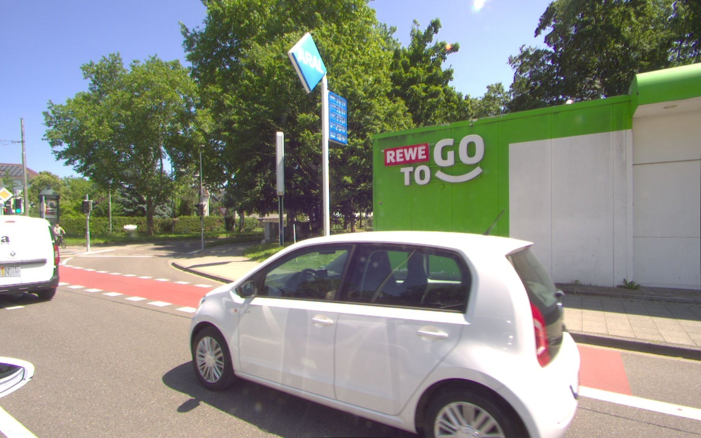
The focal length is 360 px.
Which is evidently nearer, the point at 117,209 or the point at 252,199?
the point at 252,199

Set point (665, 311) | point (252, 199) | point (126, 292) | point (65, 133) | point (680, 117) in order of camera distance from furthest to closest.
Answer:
point (65, 133) > point (252, 199) > point (126, 292) > point (680, 117) > point (665, 311)

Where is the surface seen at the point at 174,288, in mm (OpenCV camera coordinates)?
(-4499, 1530, 9143)

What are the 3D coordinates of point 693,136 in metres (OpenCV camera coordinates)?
(6.49, -1.62, 6.79)

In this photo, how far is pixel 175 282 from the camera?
32.7 feet

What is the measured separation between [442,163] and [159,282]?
8.23m

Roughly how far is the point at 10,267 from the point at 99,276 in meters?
4.76

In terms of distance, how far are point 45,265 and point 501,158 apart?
10142 mm

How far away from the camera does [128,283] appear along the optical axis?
32.2ft

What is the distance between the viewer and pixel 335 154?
16.7 meters

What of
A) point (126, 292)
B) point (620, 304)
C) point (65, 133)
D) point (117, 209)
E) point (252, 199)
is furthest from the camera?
point (117, 209)

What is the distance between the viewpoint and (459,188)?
8939 millimetres

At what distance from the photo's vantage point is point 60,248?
7.67m

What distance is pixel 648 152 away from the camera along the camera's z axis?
7146 mm

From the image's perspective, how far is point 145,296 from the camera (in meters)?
7.93

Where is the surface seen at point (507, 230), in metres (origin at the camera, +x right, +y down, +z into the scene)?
(3.65, 0.10, 8.38)

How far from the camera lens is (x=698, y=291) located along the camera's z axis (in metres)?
6.76

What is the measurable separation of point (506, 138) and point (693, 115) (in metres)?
3.26

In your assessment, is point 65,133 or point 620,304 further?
point 65,133

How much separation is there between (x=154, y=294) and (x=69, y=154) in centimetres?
3756

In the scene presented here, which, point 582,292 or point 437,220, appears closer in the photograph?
point 582,292

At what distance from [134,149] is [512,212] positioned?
136 feet

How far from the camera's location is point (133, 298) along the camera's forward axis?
777cm
